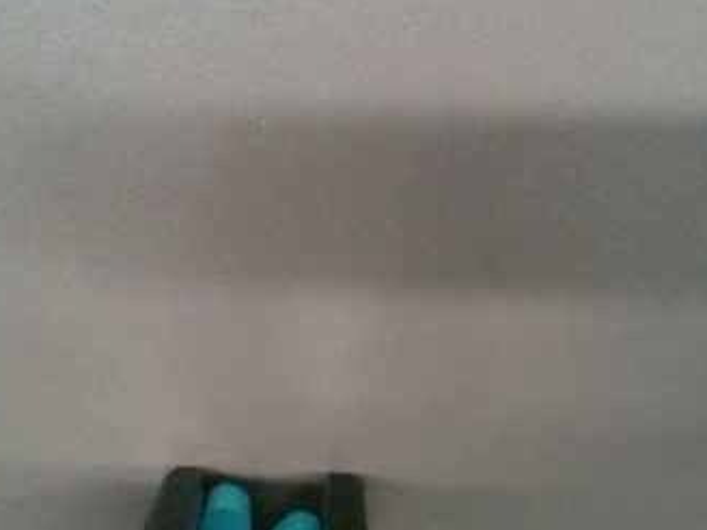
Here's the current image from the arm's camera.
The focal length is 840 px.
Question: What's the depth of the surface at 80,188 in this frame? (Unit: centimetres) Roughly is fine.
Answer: 14 centimetres

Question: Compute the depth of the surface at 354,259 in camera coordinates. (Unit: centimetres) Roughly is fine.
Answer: 15 centimetres

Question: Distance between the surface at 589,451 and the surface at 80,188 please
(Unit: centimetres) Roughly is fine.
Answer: 10 centimetres

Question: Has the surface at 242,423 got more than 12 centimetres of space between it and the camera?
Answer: Yes

